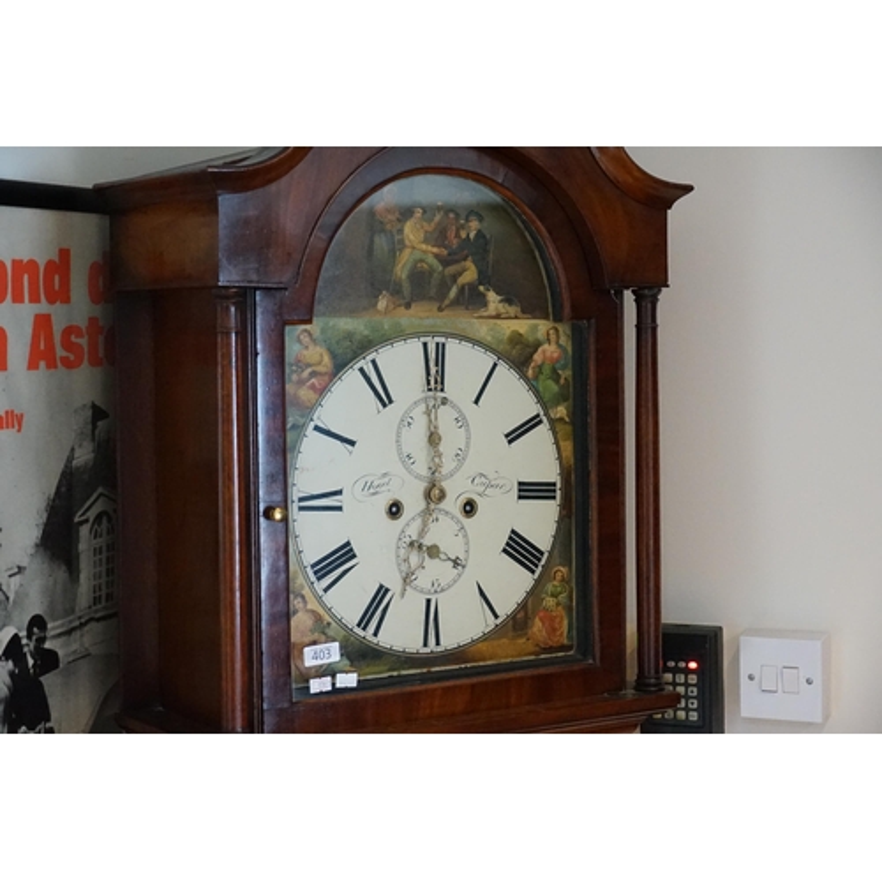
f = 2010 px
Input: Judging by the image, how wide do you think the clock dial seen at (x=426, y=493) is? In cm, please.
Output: Approx. 29.2 centimeters.
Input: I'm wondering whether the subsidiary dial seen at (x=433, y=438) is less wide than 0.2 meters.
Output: Yes.
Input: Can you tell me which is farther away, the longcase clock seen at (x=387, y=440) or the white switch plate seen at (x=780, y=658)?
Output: The white switch plate.
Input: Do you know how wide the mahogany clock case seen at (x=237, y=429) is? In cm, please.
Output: Approx. 51.9 centimeters.
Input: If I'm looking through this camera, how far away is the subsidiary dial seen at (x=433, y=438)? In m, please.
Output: Approx. 1.811 meters.
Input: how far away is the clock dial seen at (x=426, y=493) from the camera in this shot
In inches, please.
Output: Approx. 71.2 inches.
